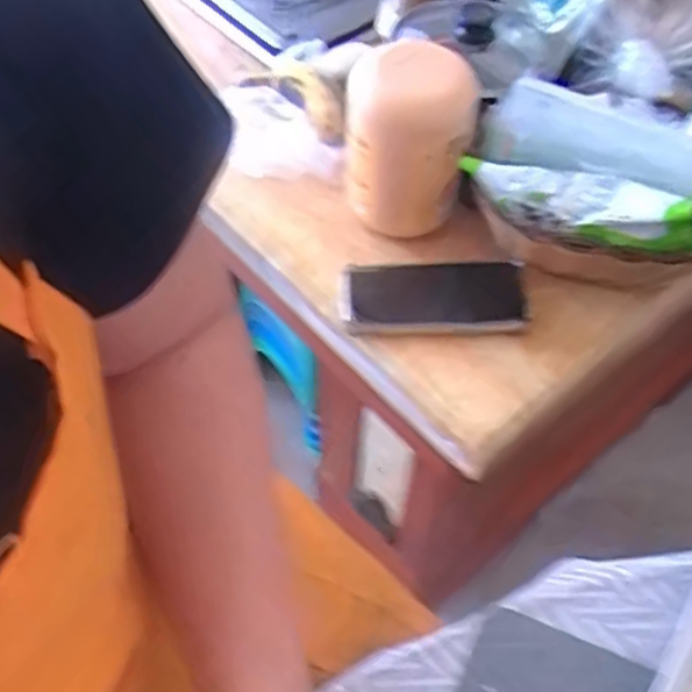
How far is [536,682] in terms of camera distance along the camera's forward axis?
413mm

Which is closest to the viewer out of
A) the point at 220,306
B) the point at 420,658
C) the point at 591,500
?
the point at 220,306

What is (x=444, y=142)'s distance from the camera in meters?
0.662

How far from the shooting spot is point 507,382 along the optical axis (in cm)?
67.6

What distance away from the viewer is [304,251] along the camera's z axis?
76.8cm

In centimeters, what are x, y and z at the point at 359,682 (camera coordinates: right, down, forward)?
(0.7, 17.6, 41.5)

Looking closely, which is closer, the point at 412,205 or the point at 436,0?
the point at 412,205

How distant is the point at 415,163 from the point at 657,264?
0.718 feet

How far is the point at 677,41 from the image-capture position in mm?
718

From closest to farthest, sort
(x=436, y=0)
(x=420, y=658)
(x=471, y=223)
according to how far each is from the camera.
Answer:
(x=420, y=658) → (x=471, y=223) → (x=436, y=0)

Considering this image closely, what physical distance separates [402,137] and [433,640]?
419 millimetres

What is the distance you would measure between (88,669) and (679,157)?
54.7 centimetres

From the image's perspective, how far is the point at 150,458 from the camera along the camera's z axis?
33.9 centimetres

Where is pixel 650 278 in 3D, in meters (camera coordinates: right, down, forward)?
(0.266, -0.059, 0.702)

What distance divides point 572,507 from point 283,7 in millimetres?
850

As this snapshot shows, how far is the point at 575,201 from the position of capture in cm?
61.6

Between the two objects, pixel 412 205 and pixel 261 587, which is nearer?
pixel 261 587

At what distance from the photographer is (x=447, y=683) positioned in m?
0.415

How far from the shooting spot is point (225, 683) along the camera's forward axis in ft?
0.933

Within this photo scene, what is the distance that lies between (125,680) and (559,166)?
50.3 centimetres

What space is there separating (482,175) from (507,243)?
0.092 m

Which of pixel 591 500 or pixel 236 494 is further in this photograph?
pixel 591 500

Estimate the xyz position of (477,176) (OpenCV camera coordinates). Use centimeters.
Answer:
(10.6, -13.7, 64.7)
